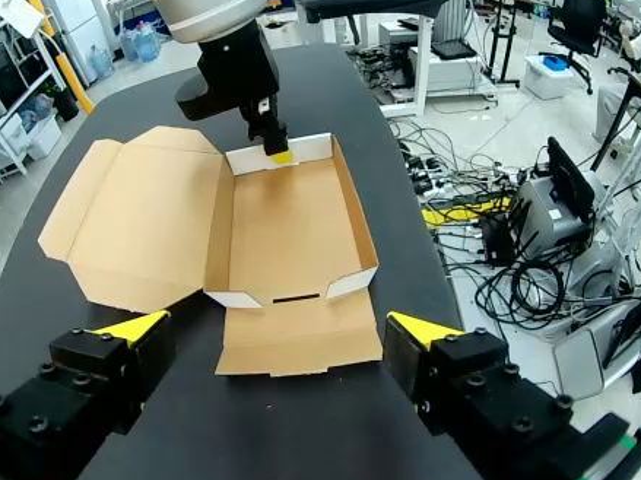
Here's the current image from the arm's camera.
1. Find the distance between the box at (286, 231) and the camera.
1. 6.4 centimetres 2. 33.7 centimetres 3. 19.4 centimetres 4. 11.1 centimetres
2. 33.7 centimetres
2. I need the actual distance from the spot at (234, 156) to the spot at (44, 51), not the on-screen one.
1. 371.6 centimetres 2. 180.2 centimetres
1. 371.6 centimetres
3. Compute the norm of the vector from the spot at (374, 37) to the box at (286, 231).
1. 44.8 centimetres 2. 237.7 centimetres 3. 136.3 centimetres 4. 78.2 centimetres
2. 237.7 centimetres
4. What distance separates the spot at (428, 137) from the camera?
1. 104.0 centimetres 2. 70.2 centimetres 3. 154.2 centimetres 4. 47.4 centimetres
3. 154.2 centimetres
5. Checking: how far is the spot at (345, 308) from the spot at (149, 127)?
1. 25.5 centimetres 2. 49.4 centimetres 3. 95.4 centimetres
2. 49.4 centimetres
